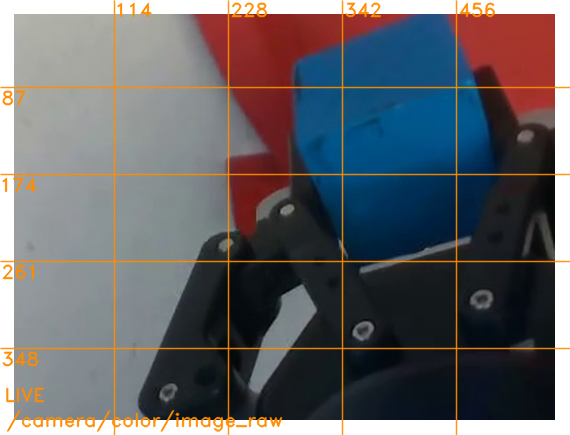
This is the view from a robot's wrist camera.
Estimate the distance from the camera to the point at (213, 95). About 39.3 centimeters.
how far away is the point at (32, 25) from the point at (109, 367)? About 20.7 centimeters.
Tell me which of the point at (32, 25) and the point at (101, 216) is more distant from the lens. The point at (101, 216).
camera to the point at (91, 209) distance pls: About 42.4 centimeters.
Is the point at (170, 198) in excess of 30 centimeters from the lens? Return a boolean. True
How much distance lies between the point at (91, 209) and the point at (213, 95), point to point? About 9.0 centimeters.
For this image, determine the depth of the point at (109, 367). About 48.3 centimeters.
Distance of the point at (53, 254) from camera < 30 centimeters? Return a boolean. False
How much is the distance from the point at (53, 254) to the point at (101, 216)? About 3.6 centimeters.
